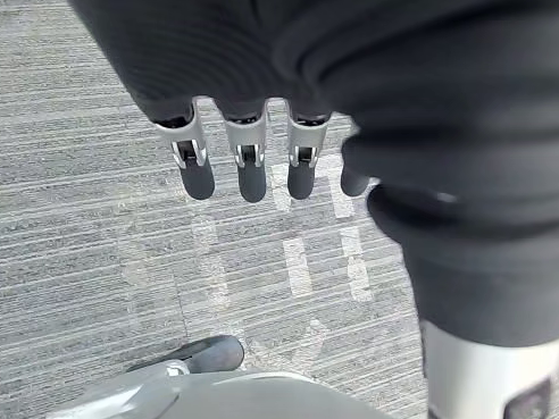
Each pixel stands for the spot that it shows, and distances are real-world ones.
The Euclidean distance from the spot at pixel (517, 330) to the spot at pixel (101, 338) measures 25.0in.
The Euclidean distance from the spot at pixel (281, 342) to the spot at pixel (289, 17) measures 24.3in.
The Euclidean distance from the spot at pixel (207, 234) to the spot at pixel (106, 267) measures 6.7in.
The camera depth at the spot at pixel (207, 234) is 24.7in.
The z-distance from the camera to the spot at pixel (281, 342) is 24.2in.
